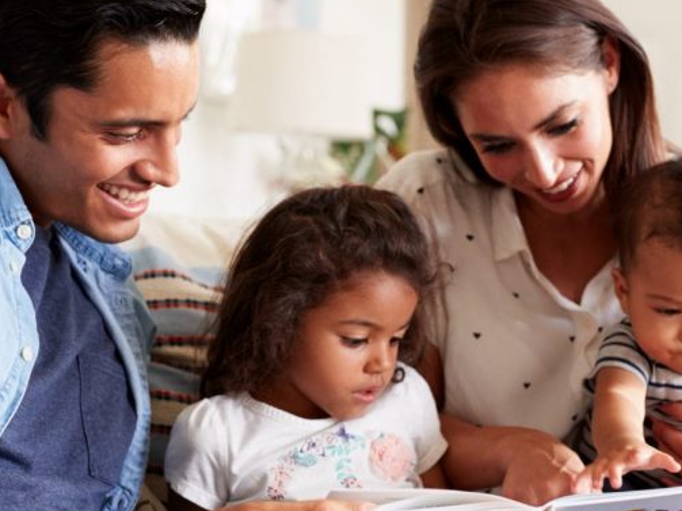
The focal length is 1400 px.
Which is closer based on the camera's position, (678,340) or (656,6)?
(678,340)

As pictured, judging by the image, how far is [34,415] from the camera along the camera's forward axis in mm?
1544

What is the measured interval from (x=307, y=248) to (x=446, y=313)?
300 mm

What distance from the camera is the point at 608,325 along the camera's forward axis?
1.87 metres

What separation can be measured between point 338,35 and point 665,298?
2484 millimetres

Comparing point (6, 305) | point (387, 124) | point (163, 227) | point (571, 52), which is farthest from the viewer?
point (387, 124)

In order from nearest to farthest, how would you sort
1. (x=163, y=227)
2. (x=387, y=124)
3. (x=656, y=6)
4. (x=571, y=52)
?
1. (x=571, y=52)
2. (x=163, y=227)
3. (x=387, y=124)
4. (x=656, y=6)

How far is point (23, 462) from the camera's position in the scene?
5.00ft

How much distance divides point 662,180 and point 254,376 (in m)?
0.56

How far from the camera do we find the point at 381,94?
561 cm

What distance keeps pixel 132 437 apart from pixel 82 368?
0.37 ft

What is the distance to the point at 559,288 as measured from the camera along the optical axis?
1.90 metres

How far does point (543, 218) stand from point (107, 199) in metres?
0.70

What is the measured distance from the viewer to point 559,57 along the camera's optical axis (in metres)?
1.75

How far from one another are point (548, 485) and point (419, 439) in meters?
0.34

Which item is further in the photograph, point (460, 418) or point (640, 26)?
point (640, 26)

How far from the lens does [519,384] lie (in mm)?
1879

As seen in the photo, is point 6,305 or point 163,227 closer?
point 6,305

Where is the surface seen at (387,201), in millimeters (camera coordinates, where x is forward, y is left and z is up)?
(1795, -59, 70)

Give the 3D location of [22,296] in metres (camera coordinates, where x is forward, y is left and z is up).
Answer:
(1.50, 0.33, -0.04)

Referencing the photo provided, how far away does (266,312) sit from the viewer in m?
1.68

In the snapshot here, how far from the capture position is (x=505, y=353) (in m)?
1.88

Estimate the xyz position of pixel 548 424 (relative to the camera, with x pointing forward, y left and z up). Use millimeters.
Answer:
(1862, -278, -227)
